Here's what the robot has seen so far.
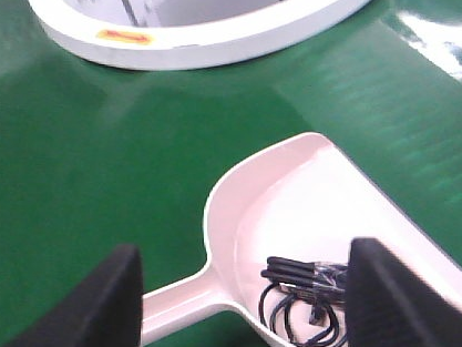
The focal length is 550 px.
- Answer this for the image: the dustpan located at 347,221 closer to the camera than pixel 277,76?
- yes
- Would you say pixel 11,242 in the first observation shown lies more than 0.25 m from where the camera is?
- yes
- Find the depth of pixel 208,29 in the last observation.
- roughly 0.629 m
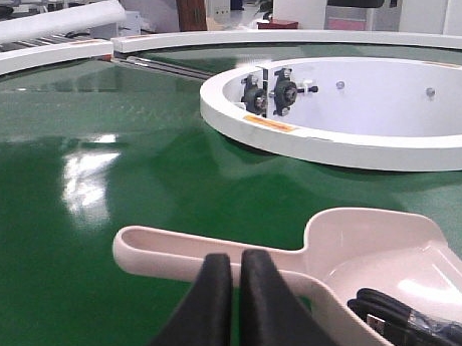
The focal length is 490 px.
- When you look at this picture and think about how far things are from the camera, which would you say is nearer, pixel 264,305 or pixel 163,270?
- pixel 264,305
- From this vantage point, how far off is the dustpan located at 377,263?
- roughly 0.430 m
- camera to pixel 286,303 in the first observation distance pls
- roughly 0.424 m
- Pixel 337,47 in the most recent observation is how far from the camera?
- roughly 1.573 m
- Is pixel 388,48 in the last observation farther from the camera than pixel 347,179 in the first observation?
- yes
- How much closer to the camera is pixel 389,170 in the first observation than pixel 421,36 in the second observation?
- 1.097 m
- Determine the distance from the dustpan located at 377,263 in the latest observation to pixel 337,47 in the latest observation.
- roughly 1.259 m
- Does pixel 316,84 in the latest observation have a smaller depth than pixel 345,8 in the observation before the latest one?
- no
